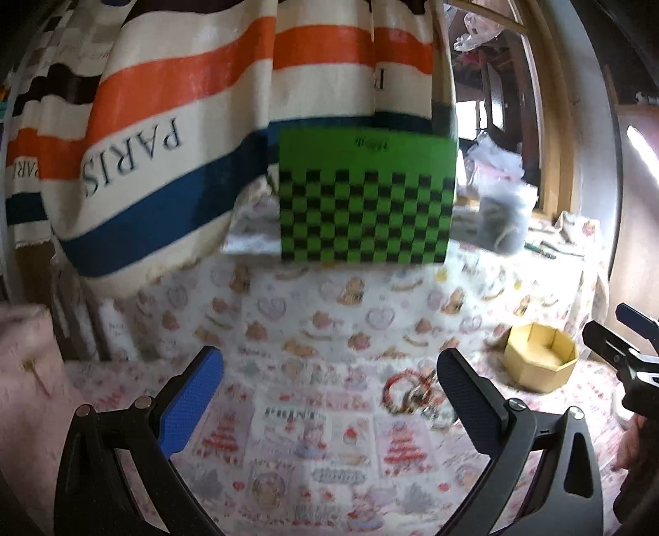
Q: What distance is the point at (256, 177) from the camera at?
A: 9.0 in
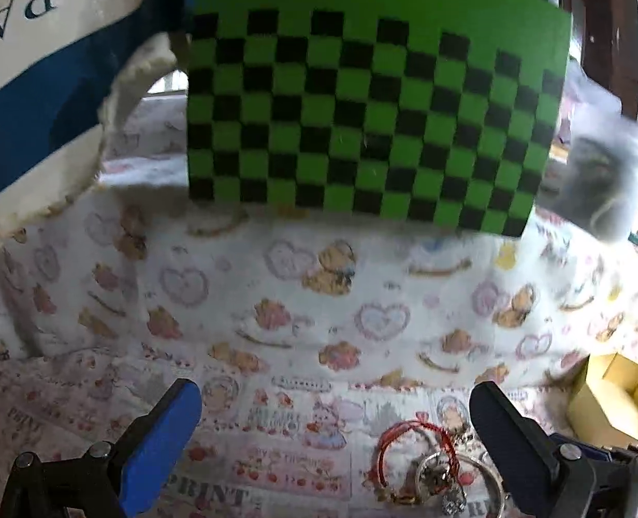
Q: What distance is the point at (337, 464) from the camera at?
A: 6.5 in
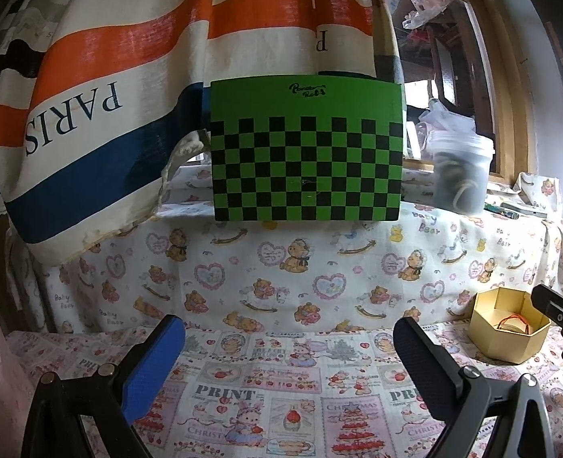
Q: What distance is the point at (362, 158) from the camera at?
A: 8.0 in
